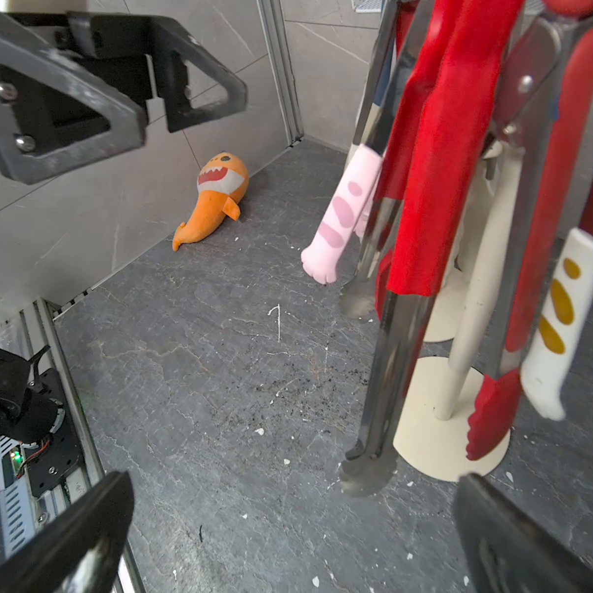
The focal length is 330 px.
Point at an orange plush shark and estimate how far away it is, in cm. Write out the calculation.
Pixel: (224, 176)
Opposite edges: (197, 200), (238, 217)
Size in pixels = √((238 - 197)² + (217 - 200)²) = 44 px
Physical size ≈ 8.8 cm
Depth = focal length × physical size / size in pixels = 330 × 8.8 / 44 = 66.0 cm
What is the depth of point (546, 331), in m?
0.142
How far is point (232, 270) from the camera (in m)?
0.628
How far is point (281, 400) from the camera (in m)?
0.455
